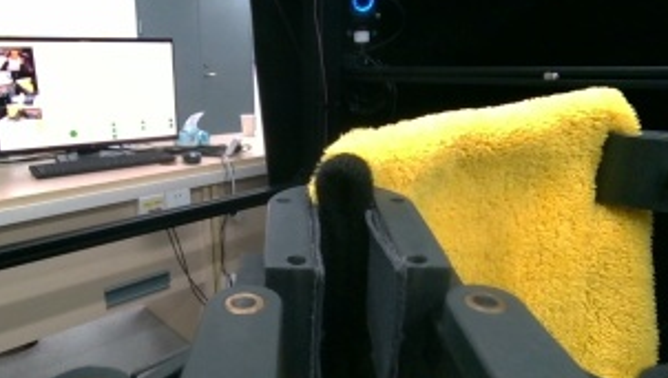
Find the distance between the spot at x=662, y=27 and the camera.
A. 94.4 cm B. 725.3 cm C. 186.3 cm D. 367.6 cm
A
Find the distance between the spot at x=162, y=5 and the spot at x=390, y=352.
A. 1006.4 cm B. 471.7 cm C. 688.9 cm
B
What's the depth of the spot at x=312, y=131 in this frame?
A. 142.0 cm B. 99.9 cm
A
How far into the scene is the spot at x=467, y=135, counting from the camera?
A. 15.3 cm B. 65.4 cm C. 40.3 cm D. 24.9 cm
A
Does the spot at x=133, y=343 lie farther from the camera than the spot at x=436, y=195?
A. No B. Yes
B
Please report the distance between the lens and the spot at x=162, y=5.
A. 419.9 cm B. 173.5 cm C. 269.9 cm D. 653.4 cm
A
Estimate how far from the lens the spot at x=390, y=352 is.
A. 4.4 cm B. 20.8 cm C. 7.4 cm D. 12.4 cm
C
